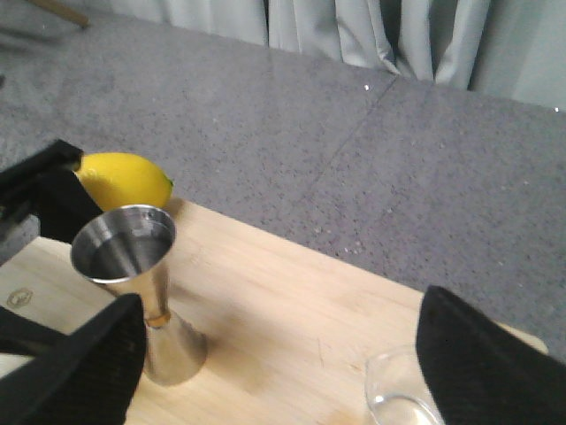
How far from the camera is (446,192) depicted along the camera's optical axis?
40.3 centimetres

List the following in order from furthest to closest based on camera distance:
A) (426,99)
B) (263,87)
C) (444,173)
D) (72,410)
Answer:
(263,87) > (426,99) > (444,173) > (72,410)

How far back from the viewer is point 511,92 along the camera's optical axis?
533mm

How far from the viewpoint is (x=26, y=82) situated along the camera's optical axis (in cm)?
58.1

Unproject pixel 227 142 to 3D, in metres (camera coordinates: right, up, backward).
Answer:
(-0.064, 0.067, -0.471)

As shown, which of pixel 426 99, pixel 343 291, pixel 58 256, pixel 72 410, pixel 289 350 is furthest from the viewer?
pixel 426 99

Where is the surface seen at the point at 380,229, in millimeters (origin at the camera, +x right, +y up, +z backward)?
(81, -23, -373)

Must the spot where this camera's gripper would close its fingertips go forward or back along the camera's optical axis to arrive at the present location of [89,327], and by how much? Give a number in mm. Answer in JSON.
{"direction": "back", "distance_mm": 25}

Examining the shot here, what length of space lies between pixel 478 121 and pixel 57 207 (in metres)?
0.42

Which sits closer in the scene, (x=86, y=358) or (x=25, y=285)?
(x=86, y=358)

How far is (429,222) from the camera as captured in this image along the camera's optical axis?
378 millimetres

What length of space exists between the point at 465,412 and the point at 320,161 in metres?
0.36

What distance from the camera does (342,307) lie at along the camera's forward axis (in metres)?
0.30

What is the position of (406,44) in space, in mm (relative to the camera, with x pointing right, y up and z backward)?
(146, 193, -532)

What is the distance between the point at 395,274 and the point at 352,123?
20.8 centimetres

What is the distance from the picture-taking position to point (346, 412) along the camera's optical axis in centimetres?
25.1

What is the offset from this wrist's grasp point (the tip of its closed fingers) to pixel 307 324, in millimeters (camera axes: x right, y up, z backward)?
(13, -50, -174)

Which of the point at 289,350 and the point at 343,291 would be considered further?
the point at 343,291

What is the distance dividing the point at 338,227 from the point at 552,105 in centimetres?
32.3

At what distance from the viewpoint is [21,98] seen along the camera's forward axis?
21.76 inches

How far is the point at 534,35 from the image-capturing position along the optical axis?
48.8 centimetres

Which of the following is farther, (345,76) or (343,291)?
(345,76)

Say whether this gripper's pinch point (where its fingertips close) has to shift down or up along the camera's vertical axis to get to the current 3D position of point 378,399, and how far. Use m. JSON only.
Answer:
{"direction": "down", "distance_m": 0.083}

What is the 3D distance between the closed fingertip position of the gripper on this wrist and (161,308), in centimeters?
12.2

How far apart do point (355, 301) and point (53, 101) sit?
45.9cm

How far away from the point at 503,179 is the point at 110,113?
1.433ft

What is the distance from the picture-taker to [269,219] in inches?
15.21
